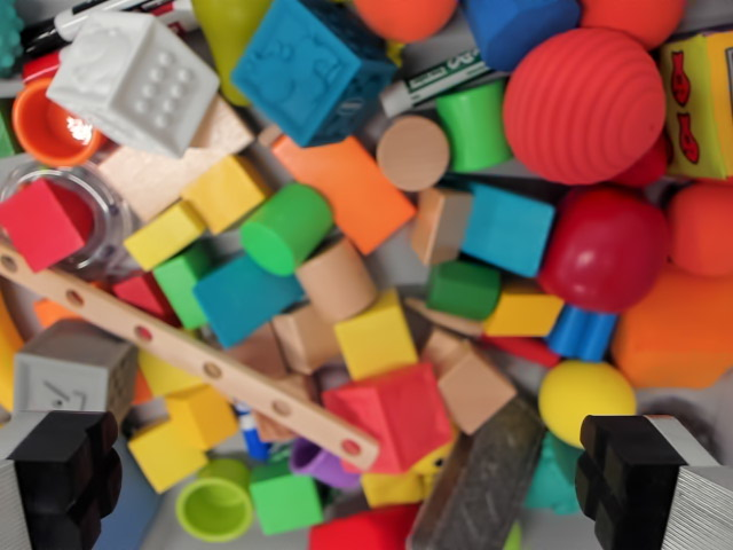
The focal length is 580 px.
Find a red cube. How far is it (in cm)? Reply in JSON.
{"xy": [397, 407], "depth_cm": 35.8}
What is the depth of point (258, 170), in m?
0.38
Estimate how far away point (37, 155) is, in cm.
34.6
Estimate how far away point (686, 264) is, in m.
0.37
